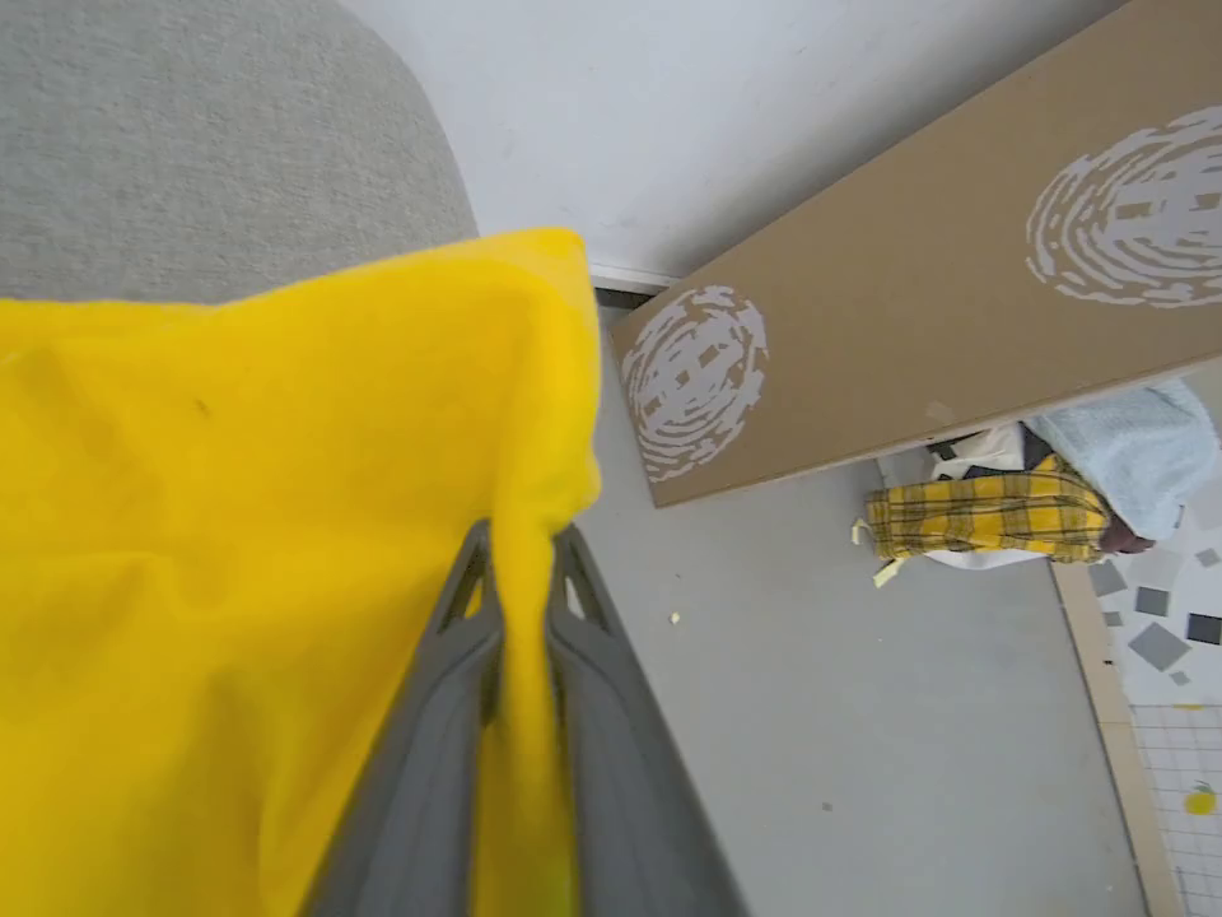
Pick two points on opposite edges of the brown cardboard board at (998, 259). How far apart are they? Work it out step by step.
Physical size ≈ 24.5 cm
Edge pixels: (957, 108), (1040, 409)
Apparent size = sqrt((1040 - 957)^2 + (409 - 108)^2) = 312 px
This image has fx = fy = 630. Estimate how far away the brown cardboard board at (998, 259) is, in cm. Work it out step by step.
Depth = focal length * physical size / apparent size = 630 * 24.5 / 312 = 49.5 cm
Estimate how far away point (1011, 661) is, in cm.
110.3
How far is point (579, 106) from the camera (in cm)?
46.6
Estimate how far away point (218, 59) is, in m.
0.22
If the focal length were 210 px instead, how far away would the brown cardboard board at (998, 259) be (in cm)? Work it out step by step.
Depth = focal length * physical size / apparent size = 210 * 24.5 / 312 = 16.5 cm
